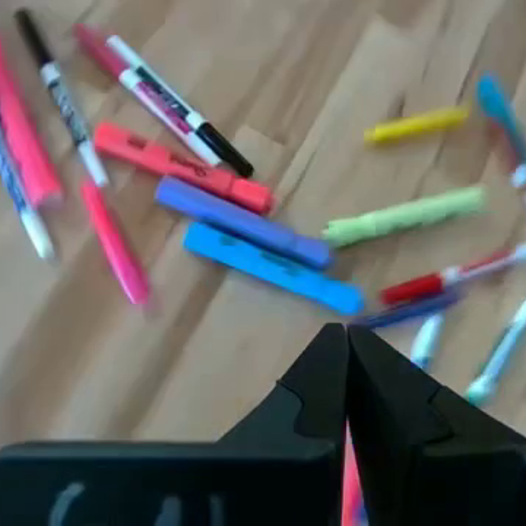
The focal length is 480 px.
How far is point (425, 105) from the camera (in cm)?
37.3
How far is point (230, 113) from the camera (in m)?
0.337
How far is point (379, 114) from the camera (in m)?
0.362
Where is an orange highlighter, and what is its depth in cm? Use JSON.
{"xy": [119, 143], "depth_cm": 30.1}
